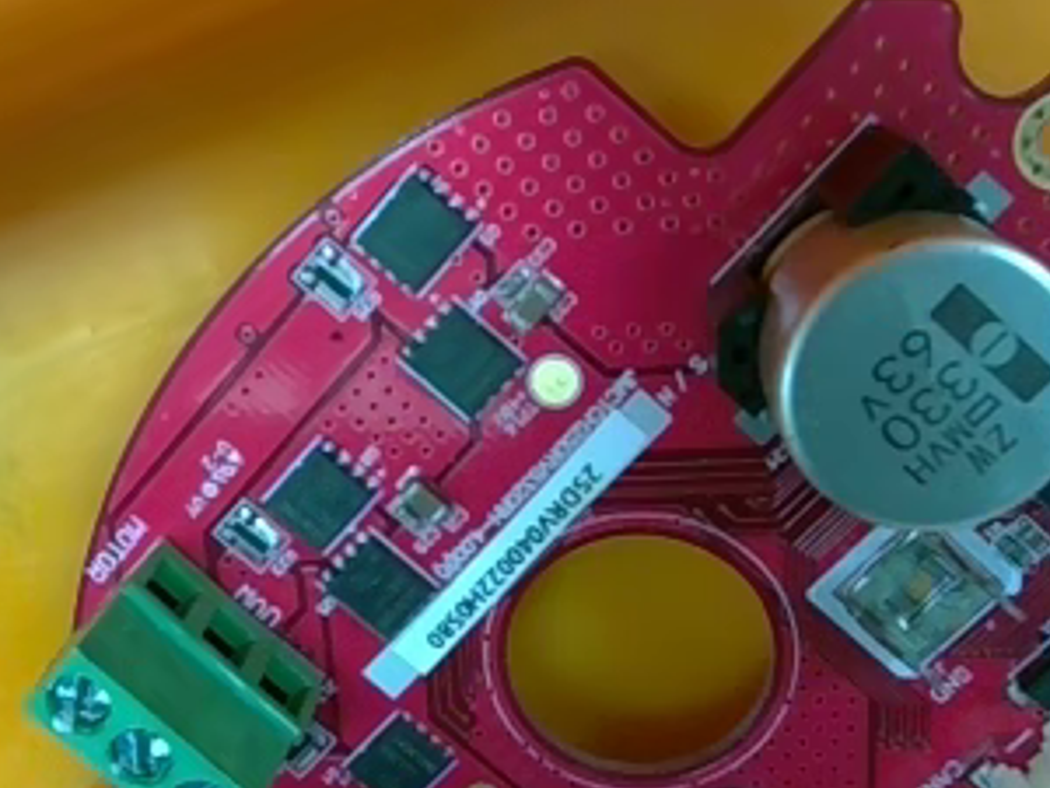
What gripper opening do I need for the green block at pixel column 183, row 702? (in centimeters)
1.6 cm.
What's the depth to the green block at pixel column 183, row 702? (in centimeters)
9.1 cm.
